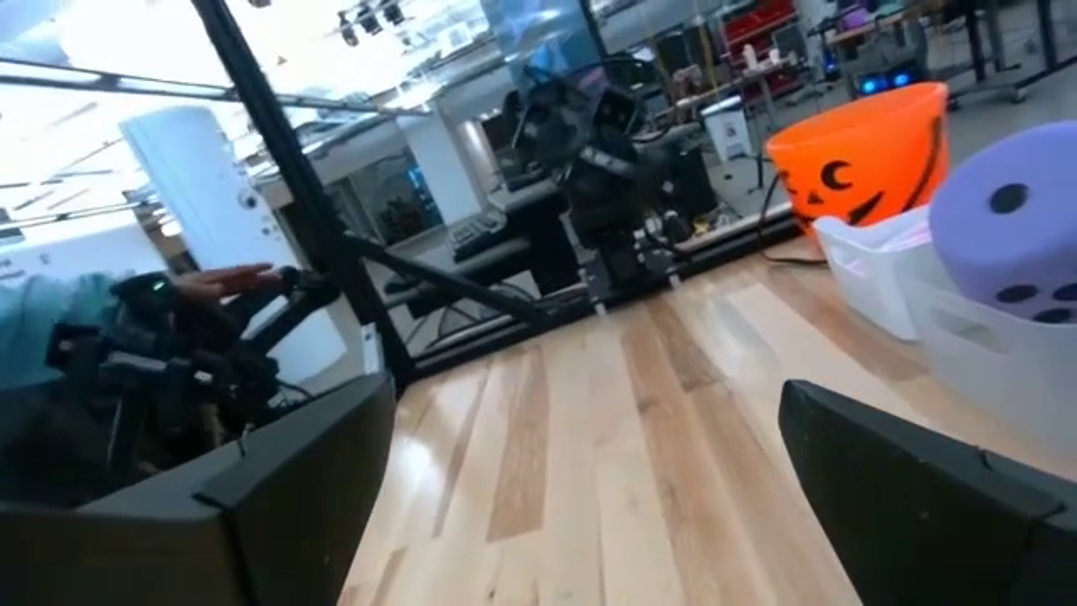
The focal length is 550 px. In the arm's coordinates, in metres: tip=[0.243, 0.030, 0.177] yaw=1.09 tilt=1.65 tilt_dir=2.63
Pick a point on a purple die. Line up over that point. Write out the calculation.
Purple die: at (1003, 202)
Spot straight below the gripper: below the picture
Gap right in the picture ≈ 0.225 m
Gap up in the picture ≈ 0.194 m
Picture right, in the arm's axes = (cos(yaw), sin(yaw)) = (cos(1.09), sin(1.09)) = (0.462, 0.887)
Picture up, in the arm's axes = (-sin(yaw), cos(yaw)) = (-0.887, 0.462)
Move = gap right × picture right + gap up × picture up = 0.225 × (0.462, 0.887) + 0.194 × (-0.887, 0.462) = (-0.068, 0.289) m
Target = tip + move = (0.243, 0.030) + (-0.068, 0.289) = (0.175, 0.319) m
Distance to move = √((-0.068)² + 0.289²) = 0.297 m
Lined up to begin with (within 0.02 m)? 0.297 ≥ 0.02, so no
